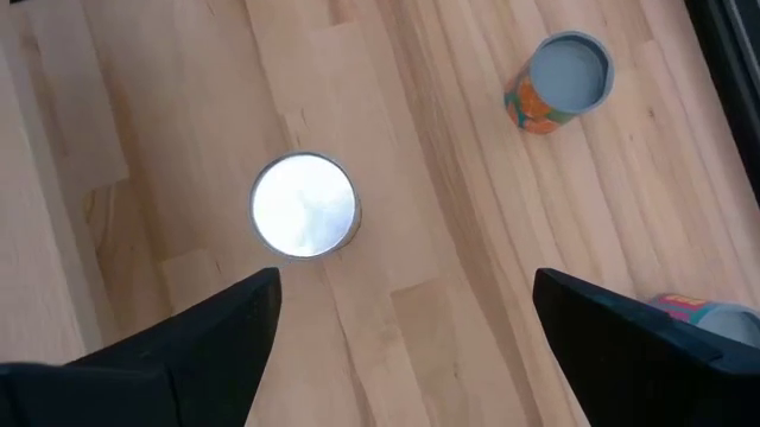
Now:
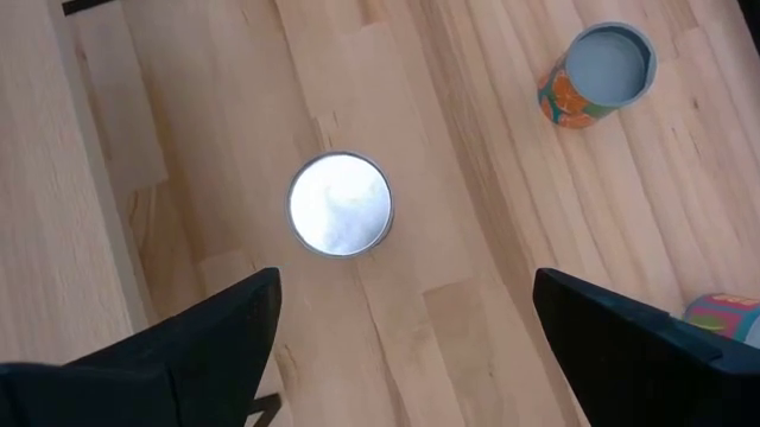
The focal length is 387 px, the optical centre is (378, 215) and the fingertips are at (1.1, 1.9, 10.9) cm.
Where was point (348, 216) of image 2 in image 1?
[313, 217]
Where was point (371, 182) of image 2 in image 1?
[336, 183]
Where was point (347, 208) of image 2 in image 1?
[312, 208]
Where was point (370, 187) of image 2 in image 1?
[335, 188]
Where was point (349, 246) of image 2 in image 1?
[314, 246]
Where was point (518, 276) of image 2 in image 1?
[483, 276]
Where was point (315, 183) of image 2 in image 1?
[279, 183]
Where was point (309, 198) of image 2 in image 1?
[273, 199]
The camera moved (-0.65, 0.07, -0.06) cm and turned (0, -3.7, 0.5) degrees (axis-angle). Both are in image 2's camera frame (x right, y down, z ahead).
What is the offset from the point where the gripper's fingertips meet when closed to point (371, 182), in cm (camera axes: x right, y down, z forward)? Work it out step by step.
Same point in image 1: (336, 183)
Lens distortion: small
Without the rotation = (336, 183) rotated by (0, 3.7, -0.5) degrees = (361, 183)
Shift in x = 361 - 371 = -10 px
Pixels from centre = 361 - 378 = -17 px
Depth = (focal length * move right - pixels from centre * move ahead) / shift = (387 * (-0.65) - (-17) * (-0.06)) / (-10) = (-251.55 - 1.02) / (-10) = -252.57 / (-10) = 25.3 cm
Right of the camera = (x - centre x) * depth / focal length = (371 - 378) * 25.3 / 387 = -0.5 cm
Down from the camera = (y - centre y) * depth / focal length = (182 - 215) * 25.3 / 387 = -2.2 cm
Offset = (right, down, depth) - fingertips = (-0.5, -2.2, 25.3) - (1.1, 1.9, 10.9) = (-1.6, -4.1, 14.4) cm
Would closing now pinch that exact spot? no
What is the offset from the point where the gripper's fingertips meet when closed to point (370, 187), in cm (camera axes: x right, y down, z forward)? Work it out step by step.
Same point in image 1: (335, 188)
Lens distortion: small
Without the rotation = (335, 188) rotated by (0, 3.7, -0.5) degrees = (360, 188)
Shift in x = 360 - 370 = -10 px
Pixels from centre = 360 - 378 = -18 px
Depth = (focal length * move right - pixels from centre * move ahead) / shift = (387 * (-0.65) - (-18) * (-0.06)) / (-10) = (-251.55 - 1.08) / (-10) = -252.63 / (-10) = 25.3 cm
Right of the camera = (x - centre x) * depth / focal length = (370 - 378) * 25.3 / 387 = -0.5 cm
Down from the camera = (y - centre y) * depth / focal length = (187 - 215) * 25.3 / 387 = -1.8 cm
Offset = (right, down, depth) - fingertips = (-0.5, -1.8, 25.3) - (1.1, 1.9, 10.9) = (-1.6, -3.7, 14.4) cm
Would closing now pinch that exact spot? no
